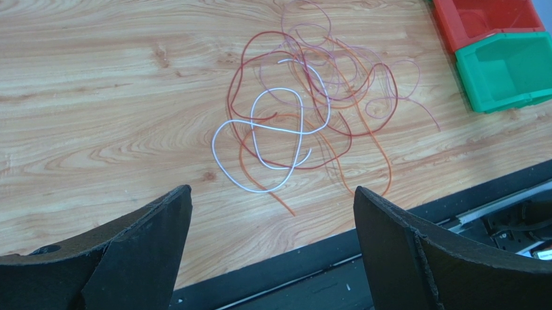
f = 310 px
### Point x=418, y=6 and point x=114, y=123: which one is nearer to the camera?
Looks like point x=114, y=123.

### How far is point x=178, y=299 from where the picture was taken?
Roughly 33.2cm from the viewpoint.

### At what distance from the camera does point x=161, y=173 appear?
Roughly 36.0cm.

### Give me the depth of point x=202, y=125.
Roughly 39.2cm.

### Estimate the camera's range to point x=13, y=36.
Roughly 34.8cm.

